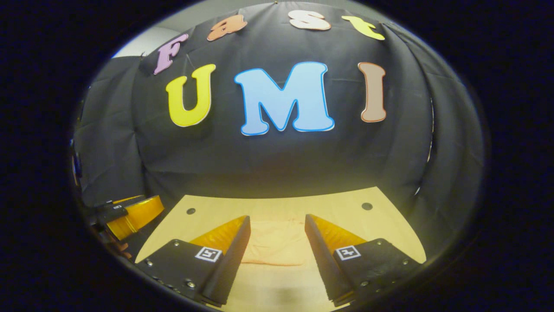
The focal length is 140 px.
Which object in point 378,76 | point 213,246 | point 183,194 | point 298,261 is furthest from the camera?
point 183,194

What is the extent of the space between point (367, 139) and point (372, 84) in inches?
11.13

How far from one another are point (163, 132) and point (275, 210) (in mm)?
719

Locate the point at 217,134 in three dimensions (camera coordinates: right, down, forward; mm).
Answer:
(-252, -121, 530)

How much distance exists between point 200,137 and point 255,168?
296 millimetres

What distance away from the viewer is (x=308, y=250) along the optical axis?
1.142 ft

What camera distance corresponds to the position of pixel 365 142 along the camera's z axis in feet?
1.671

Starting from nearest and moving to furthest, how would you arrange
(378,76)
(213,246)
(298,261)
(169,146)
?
1. (213,246)
2. (298,261)
3. (378,76)
4. (169,146)

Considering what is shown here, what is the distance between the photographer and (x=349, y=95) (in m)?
0.431

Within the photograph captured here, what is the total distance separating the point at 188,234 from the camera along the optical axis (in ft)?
1.290

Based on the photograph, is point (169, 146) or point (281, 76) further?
point (169, 146)

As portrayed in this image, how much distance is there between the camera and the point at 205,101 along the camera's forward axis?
1.580 feet

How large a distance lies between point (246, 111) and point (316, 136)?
28.6 centimetres

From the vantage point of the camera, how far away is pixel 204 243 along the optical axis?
77 mm

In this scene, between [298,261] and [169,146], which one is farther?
[169,146]

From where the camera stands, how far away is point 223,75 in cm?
44.3

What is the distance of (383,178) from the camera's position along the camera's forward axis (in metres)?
0.568

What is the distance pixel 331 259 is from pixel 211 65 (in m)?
0.733

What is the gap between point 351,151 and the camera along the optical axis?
1.740 feet

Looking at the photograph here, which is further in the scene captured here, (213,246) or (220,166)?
(220,166)

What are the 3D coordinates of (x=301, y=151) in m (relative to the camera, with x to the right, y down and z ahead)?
(0.092, -0.035, 0.540)

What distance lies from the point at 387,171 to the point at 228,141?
2.565ft

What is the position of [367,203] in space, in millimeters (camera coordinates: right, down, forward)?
(417, 233, 518)
